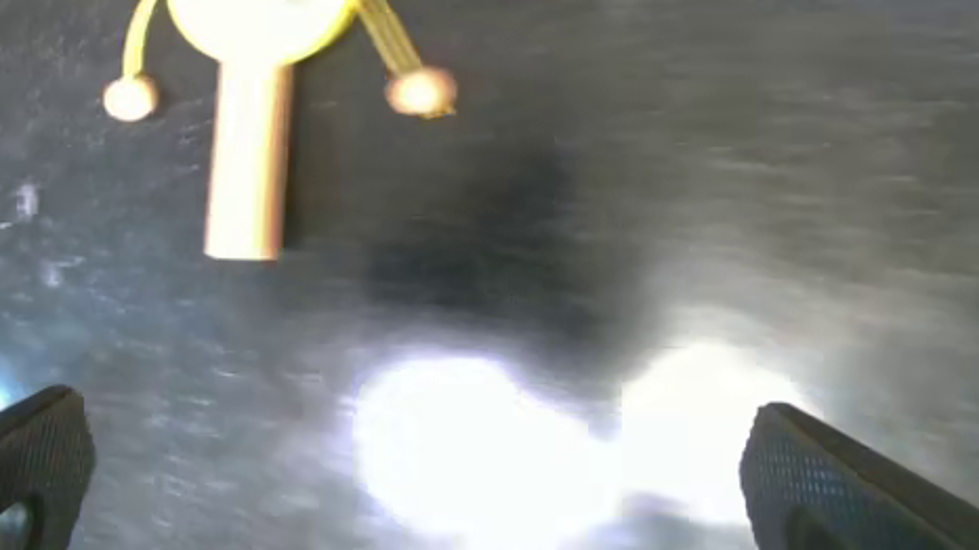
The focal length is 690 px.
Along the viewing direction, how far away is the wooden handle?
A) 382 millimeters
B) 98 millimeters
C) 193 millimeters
C
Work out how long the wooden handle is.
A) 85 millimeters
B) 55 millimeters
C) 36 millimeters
B
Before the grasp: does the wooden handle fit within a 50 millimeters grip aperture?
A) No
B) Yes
B
